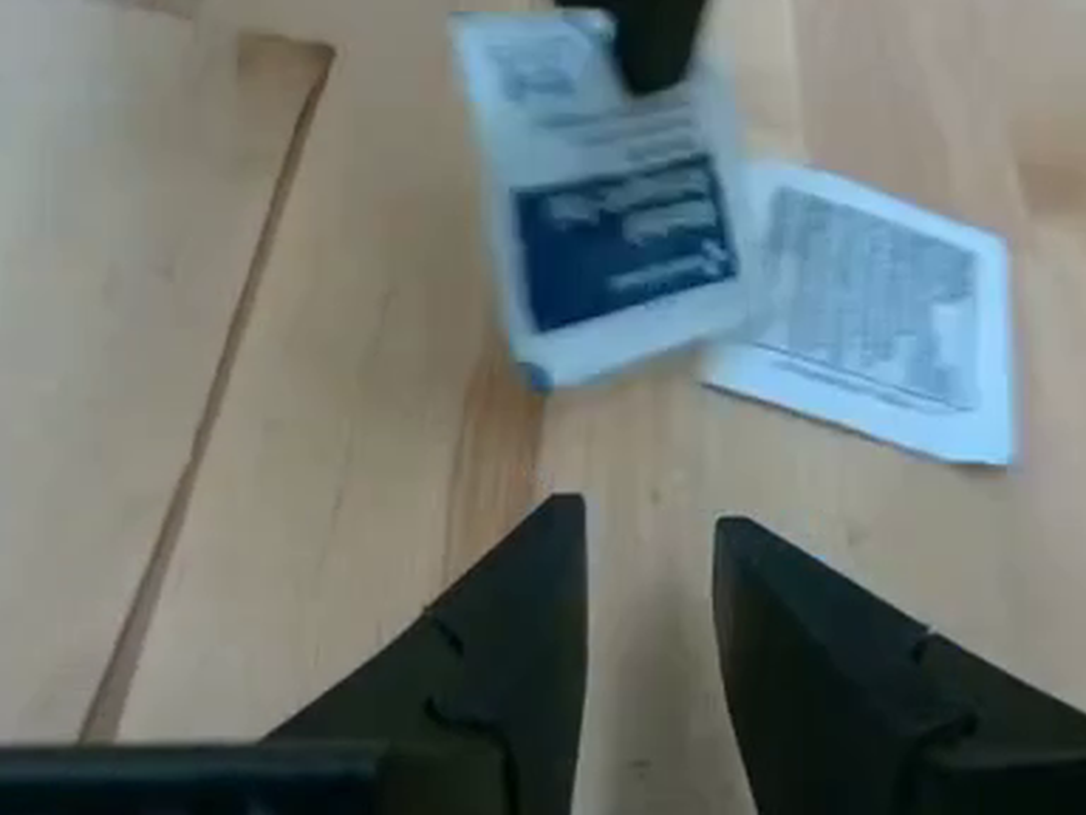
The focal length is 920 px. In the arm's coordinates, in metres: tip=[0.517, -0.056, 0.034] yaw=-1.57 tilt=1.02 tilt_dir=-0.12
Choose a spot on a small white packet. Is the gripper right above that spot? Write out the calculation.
Small white packet: at (615, 168)
Going straight down, the gripper lands at: (623, 596)
Gap right in the image ≈ -0.007 m
Gap up in the image ≈ 0.046 m
Image right, in the arm's axes = (cos(yaw), sin(yaw)) = (cos(-1.57), sin(-1.57)) = (0.001, -1.000)
Image up, in the arm's axes = (-sin(yaw), cos(yaw)) = (1.000, 0.001)
Move = gap right × image right + gap up × image up = -0.007 × (0.001, -1.000) + 0.046 × (1.000, 0.001) = (0.046, 0.007) m
New position = tip + move = (0.517, -0.056) + (0.046, 0.007) = (0.563, -0.049) m
Distance to move = √(0.046² + 0.007²) = 0.047 m
Lined up (within 0.02 m)? 0.047 ≥ 0.02, so no
